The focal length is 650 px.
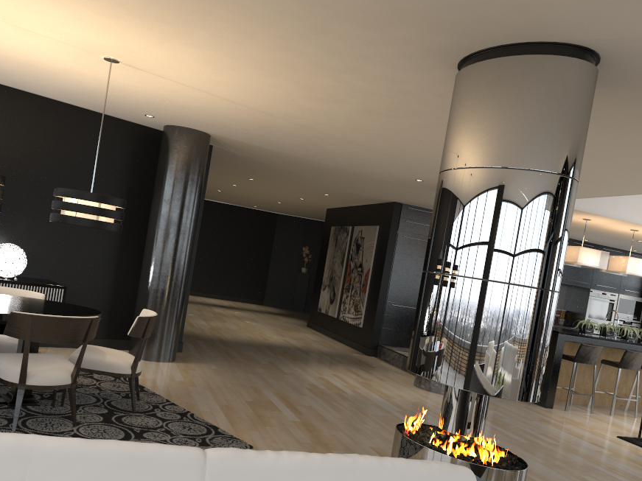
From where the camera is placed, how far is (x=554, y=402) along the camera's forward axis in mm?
9342

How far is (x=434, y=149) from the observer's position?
256 inches

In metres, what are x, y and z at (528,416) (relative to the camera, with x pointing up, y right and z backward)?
(-2.17, 2.56, -7.85)

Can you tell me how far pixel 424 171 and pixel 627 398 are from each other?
5.22 metres

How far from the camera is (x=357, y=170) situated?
8.65 m

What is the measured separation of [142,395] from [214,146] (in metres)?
3.94

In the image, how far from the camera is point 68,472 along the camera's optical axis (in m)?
1.78

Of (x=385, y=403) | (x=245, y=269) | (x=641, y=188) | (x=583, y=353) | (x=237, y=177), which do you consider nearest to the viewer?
(x=641, y=188)

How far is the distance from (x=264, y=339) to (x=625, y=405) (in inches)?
234

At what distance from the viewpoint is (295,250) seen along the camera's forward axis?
19155mm

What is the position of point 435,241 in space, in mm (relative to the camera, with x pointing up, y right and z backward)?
(-6, 660, -3731)

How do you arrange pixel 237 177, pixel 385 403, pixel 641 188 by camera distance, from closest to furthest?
pixel 641 188, pixel 385 403, pixel 237 177

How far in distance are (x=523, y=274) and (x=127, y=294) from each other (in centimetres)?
579

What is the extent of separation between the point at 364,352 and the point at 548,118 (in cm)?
850

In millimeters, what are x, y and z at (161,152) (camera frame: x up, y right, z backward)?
(1013, -1860, -7723)

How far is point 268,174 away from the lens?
34.7 feet

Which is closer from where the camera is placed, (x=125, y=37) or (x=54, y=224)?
(x=125, y=37)

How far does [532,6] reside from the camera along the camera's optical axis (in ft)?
9.92

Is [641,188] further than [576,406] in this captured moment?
No

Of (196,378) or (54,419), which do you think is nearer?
(54,419)

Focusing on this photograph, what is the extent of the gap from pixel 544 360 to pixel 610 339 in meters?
6.41

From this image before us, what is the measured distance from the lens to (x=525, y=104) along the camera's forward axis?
340 centimetres

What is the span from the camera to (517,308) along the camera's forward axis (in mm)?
3306
